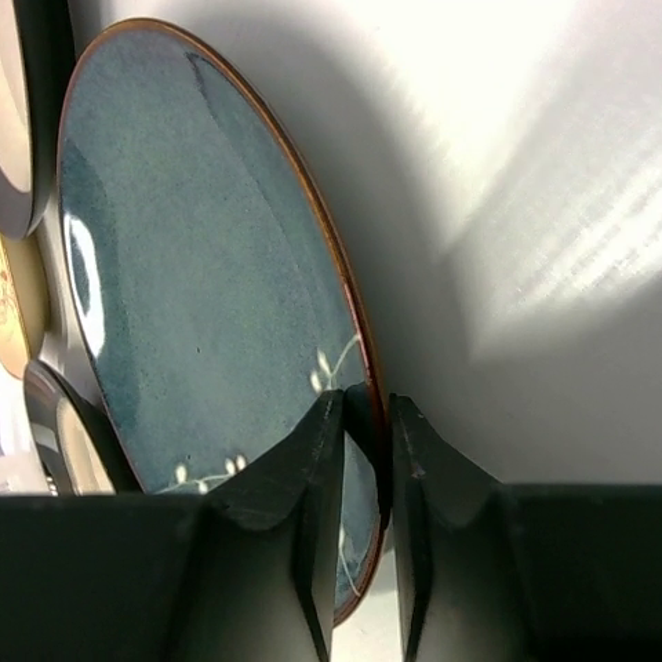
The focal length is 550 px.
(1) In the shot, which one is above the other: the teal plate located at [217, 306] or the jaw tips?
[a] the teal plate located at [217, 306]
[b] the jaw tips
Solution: a
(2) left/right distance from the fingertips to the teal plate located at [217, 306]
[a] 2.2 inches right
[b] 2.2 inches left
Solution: b
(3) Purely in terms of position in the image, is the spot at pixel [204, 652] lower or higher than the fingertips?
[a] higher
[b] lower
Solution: b
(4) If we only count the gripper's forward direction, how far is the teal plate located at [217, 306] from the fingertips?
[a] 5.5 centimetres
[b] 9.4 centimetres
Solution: a
